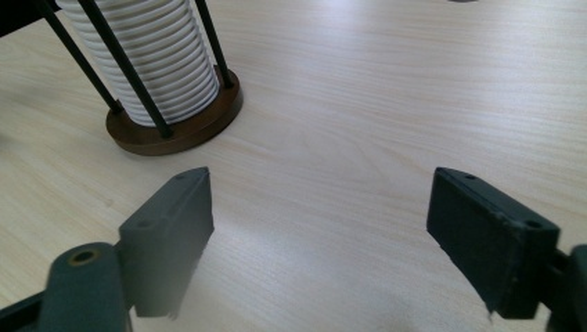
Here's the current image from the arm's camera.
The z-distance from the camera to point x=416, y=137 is 0.19 m.
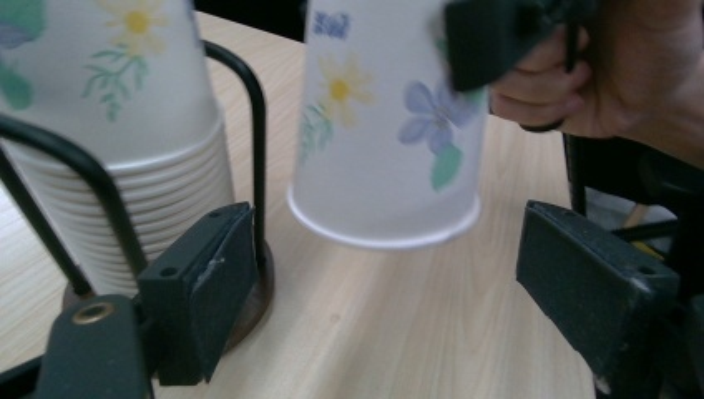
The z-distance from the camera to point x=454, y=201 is 0.11 m.
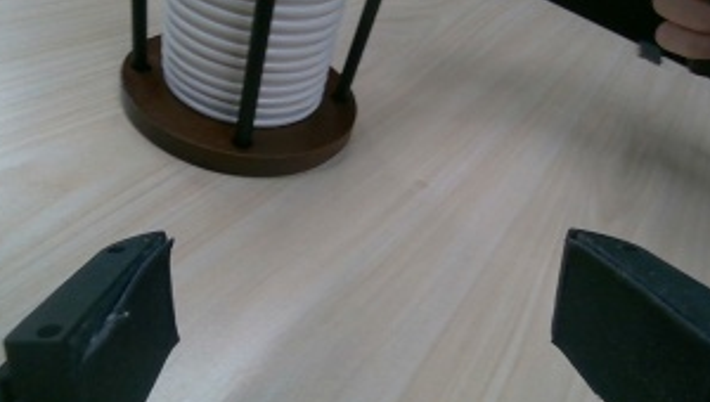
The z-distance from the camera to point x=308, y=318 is 0.17 m.
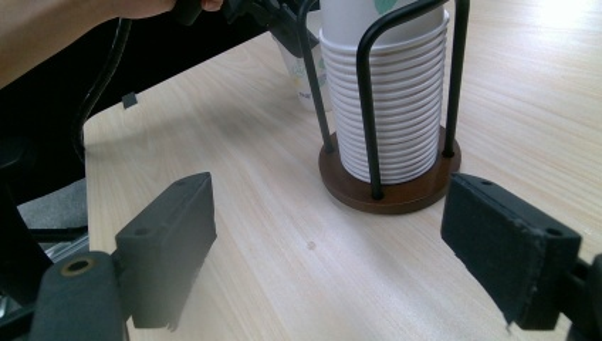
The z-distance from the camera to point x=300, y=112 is 0.33 m.
